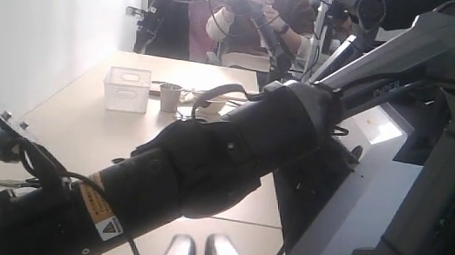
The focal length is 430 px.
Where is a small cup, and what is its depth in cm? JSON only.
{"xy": [170, 97], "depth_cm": 127.7}
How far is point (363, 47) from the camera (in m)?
0.885
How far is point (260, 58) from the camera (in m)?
2.124
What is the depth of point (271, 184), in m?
0.952
